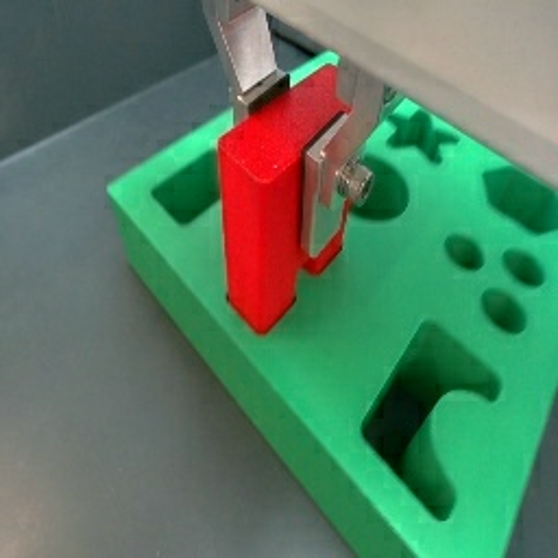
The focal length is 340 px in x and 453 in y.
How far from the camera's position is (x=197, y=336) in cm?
19.5

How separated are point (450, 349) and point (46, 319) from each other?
0.237 meters

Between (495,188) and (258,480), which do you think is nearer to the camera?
(258,480)

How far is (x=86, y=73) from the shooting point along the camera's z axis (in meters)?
0.312

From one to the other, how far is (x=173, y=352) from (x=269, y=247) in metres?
0.106

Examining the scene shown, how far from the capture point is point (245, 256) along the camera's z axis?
13.8 centimetres

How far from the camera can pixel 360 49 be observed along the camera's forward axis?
77 mm

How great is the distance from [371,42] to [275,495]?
15.6 cm

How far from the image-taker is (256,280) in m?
0.140

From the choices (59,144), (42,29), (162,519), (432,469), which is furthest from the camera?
(59,144)

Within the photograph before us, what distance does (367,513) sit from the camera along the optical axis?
131mm

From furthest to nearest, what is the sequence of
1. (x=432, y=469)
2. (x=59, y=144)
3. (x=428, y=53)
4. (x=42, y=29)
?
(x=59, y=144) > (x=42, y=29) > (x=432, y=469) > (x=428, y=53)

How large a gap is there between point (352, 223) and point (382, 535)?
120mm

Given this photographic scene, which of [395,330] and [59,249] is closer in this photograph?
[395,330]

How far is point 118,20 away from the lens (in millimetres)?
315

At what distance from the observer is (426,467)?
14.2 cm

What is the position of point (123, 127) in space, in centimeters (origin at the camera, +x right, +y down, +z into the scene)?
(-14.4, -10.9, 32.5)

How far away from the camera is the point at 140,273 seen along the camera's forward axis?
0.229 m

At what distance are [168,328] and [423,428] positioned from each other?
151 millimetres

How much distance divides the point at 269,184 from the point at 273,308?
53 mm

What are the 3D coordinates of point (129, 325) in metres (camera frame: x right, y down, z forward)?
(-0.091, 0.022, 0.215)

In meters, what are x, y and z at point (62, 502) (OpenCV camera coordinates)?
(-0.103, 0.082, 0.164)
